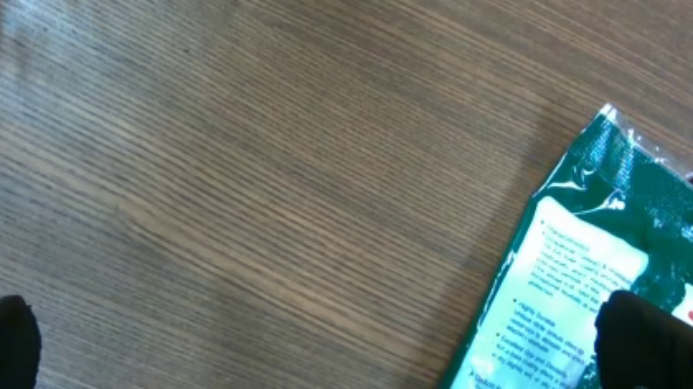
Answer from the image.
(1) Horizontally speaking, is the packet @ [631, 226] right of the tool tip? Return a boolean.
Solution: True
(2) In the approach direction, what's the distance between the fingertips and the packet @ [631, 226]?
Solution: Approximately 11.8 centimetres
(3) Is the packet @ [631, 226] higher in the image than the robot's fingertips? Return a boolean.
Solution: True
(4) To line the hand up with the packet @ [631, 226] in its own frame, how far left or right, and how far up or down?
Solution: 13.4 centimetres to the right; 6.3 centimetres down
